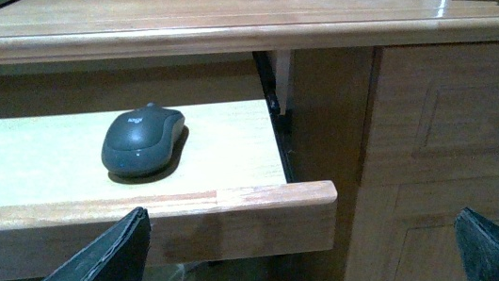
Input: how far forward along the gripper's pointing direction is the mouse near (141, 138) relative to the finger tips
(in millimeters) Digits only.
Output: 164
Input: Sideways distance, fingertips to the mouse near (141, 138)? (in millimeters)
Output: 102 to the left
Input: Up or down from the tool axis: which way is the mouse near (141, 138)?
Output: down
